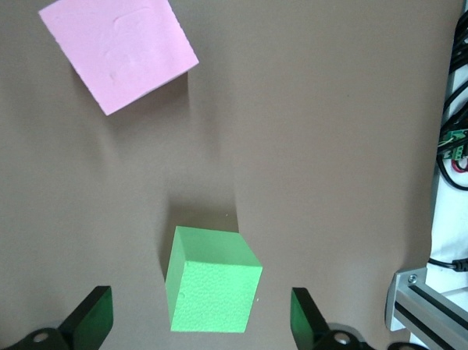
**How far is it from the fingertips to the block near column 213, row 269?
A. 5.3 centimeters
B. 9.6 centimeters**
A.

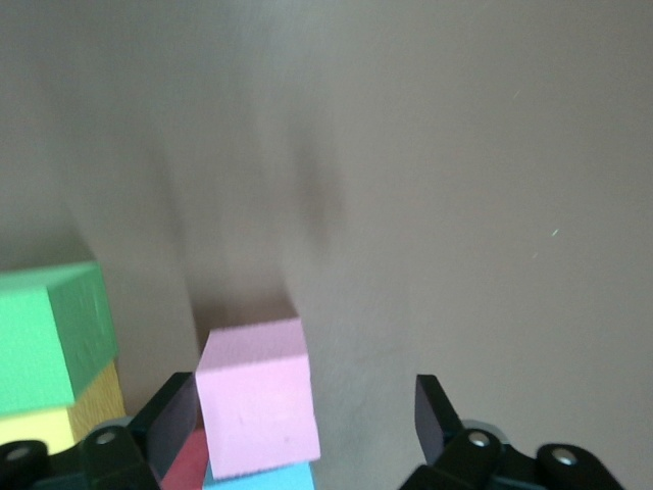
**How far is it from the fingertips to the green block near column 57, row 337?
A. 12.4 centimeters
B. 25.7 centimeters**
A.

